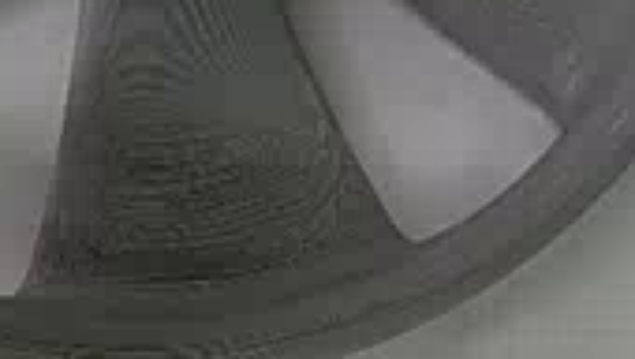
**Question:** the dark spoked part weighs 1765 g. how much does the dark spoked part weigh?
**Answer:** 1765 g

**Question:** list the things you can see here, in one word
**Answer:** wheel

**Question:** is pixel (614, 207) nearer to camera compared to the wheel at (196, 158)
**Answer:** no

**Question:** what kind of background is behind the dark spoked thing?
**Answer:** a plain, pale surface

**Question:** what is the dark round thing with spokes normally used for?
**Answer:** it turns around its center, usually so something can roll.

